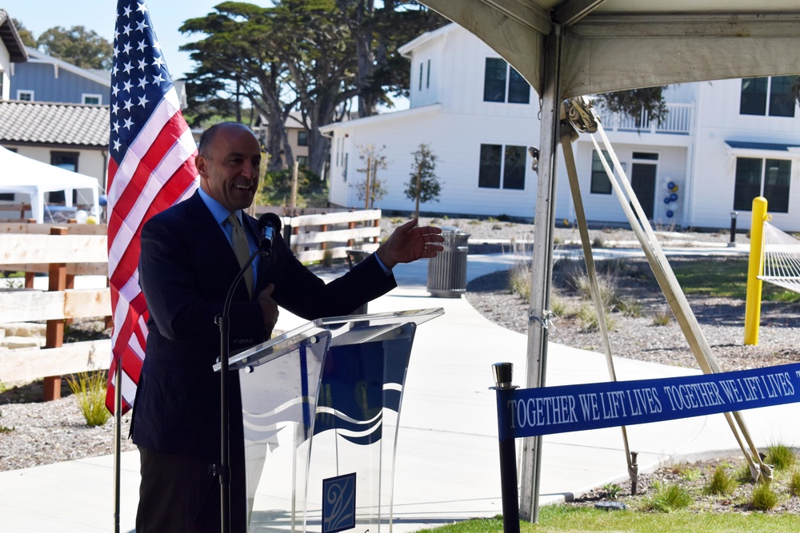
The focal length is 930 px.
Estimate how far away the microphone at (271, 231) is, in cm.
295.3
